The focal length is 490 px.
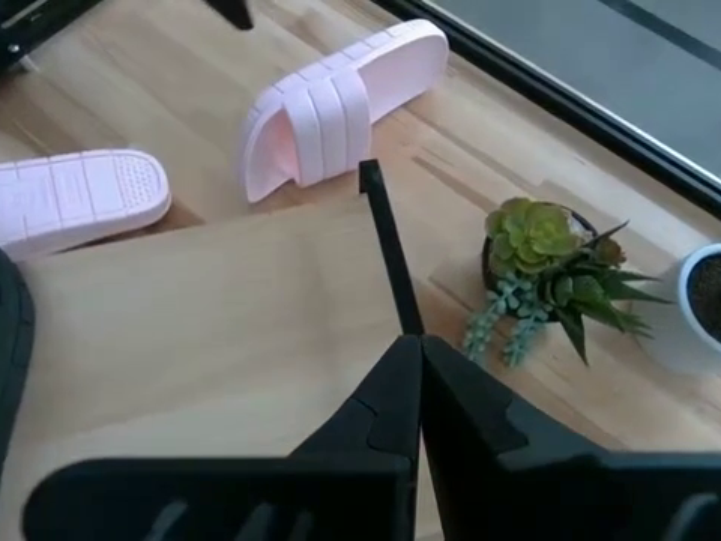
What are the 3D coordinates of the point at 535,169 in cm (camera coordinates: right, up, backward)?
(18.0, 10.4, -49.2)

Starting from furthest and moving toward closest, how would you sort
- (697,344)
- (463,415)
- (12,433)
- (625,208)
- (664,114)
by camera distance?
(664,114) > (625,208) > (697,344) > (12,433) > (463,415)

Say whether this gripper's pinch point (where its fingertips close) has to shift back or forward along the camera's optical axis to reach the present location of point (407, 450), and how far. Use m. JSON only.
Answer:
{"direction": "back", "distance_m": 0.050}

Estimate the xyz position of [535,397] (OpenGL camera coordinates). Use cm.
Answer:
(15.2, -11.0, -41.4)

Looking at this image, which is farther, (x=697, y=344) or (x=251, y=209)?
(x=251, y=209)

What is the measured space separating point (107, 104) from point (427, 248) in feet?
1.220

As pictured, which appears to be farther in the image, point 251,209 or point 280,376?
point 251,209

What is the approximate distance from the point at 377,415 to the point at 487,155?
470 mm

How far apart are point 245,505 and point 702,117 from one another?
199.1 centimetres

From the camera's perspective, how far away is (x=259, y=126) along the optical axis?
397mm

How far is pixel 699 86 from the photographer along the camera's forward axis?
63.68 inches

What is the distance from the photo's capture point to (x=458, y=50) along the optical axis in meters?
0.539

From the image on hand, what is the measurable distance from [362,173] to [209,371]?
0.141m

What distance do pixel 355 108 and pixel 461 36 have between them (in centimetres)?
20.7

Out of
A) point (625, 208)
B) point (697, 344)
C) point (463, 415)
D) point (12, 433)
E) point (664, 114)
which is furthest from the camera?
point (664, 114)

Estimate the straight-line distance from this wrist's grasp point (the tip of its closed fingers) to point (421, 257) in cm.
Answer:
35.4

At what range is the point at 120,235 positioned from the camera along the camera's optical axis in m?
0.457

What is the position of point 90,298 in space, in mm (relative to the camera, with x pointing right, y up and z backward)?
(-157, -16, -287)

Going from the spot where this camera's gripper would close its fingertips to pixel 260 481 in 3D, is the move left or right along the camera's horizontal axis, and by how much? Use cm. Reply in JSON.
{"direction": "left", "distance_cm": 2.1}

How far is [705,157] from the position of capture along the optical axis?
1.519m

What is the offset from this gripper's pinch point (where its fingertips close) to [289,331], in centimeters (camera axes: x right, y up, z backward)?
(-5.5, -1.6, -17.3)

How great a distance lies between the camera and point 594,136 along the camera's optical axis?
0.501 m

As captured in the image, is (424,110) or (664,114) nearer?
(424,110)

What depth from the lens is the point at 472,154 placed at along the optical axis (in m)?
0.498

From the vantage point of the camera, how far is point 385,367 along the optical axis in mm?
86

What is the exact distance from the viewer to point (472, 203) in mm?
479

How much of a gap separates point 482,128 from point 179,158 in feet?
1.034
